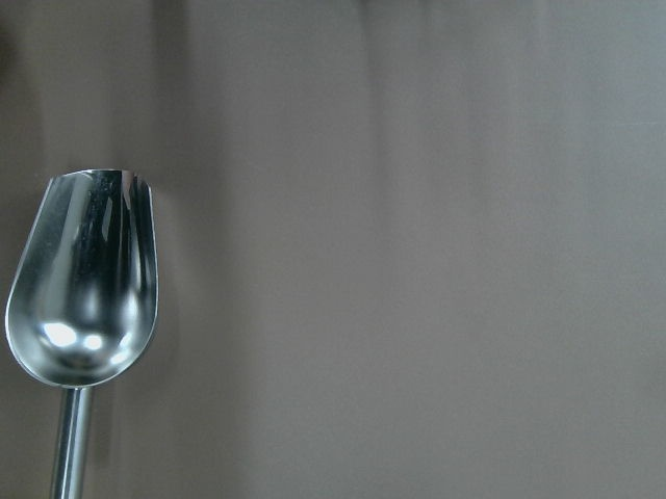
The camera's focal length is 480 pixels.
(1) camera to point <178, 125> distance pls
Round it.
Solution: about 0.35 m
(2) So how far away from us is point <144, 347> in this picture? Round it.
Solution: about 0.31 m
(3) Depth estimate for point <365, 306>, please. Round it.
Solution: about 0.35 m
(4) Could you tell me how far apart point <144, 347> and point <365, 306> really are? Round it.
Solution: about 0.15 m
